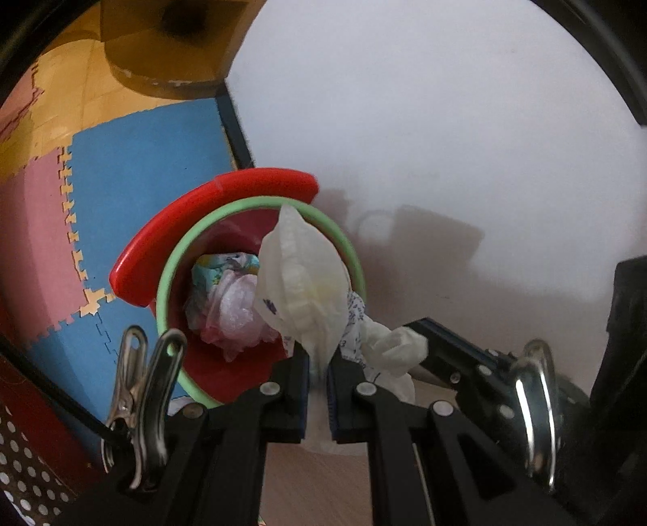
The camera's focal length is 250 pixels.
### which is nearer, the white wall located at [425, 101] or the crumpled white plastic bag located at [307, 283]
That's the crumpled white plastic bag.

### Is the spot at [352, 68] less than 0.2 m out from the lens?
No.

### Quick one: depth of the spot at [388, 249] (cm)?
38.5 cm or so.

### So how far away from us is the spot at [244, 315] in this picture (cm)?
I'd say 34.4 cm.

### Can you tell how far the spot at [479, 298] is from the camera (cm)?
About 27.9 cm.

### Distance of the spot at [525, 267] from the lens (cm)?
About 21.0 cm from the camera.

